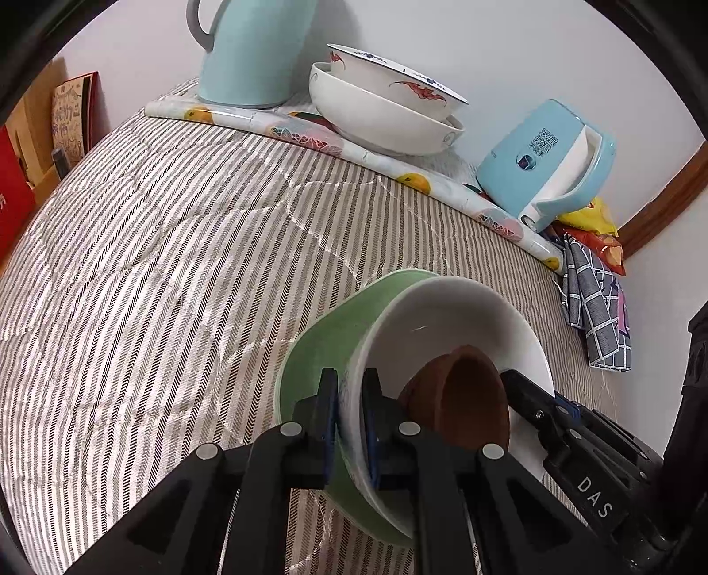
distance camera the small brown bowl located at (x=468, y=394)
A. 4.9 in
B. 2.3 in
A. 4.9 in
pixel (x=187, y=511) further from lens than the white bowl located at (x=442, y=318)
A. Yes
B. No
B. No
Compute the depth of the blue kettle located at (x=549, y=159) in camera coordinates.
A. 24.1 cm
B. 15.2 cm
A. 24.1 cm
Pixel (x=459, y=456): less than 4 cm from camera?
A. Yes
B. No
B. No
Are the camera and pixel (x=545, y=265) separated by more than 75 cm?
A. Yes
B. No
B. No
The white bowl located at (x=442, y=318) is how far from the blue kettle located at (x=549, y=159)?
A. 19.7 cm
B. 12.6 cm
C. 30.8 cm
C. 30.8 cm
